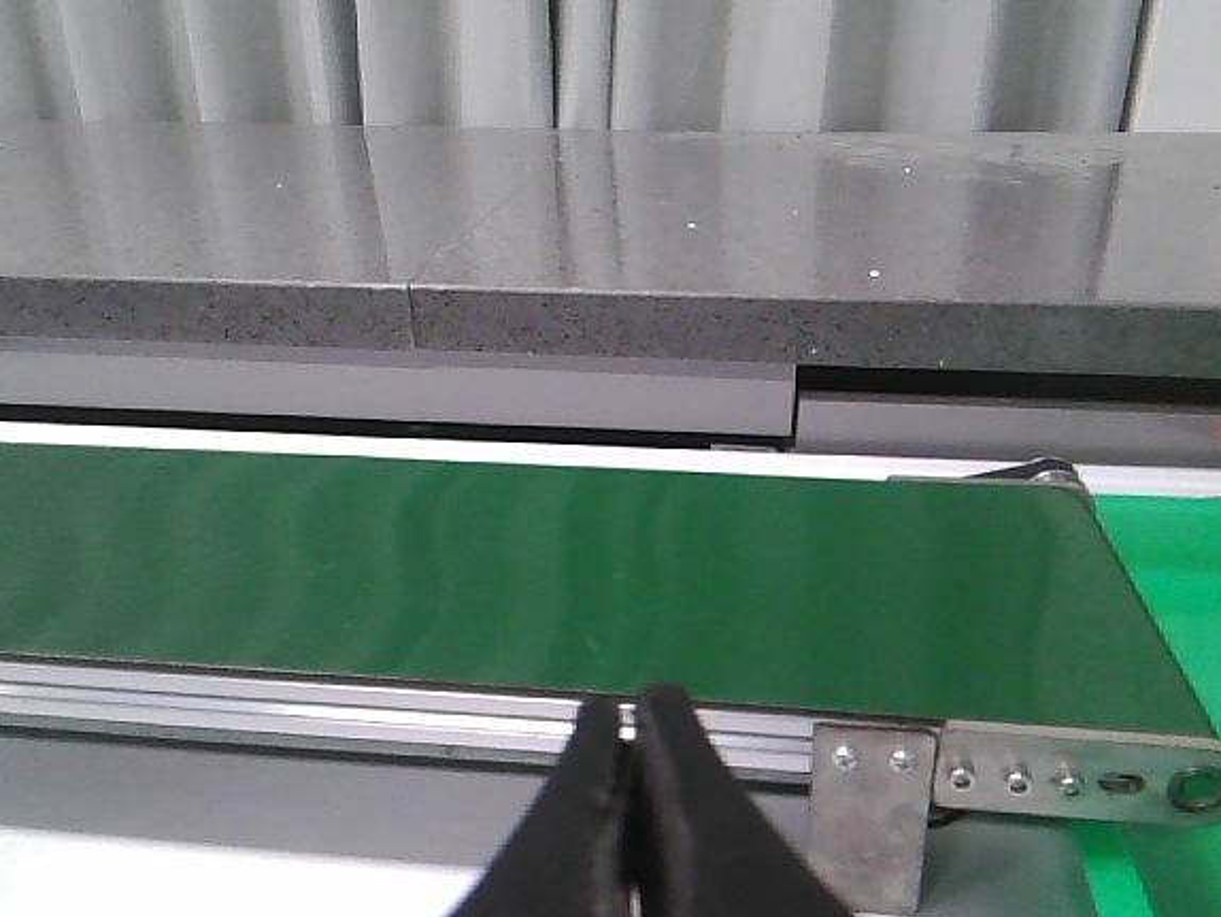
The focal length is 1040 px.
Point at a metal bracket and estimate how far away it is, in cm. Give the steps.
Location: (873, 771)
Edges: (810, 815), (925, 822)
Size in pixels = √((925 - 810)² + (822 - 815)²) = 115 px
True size ≈ 3.3 cm
Depth = focal length · true size / size in pixels = 1040 · 3.3 / 115 = 29.8 cm
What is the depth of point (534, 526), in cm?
39.8
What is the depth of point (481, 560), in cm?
37.7
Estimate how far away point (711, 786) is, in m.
0.090
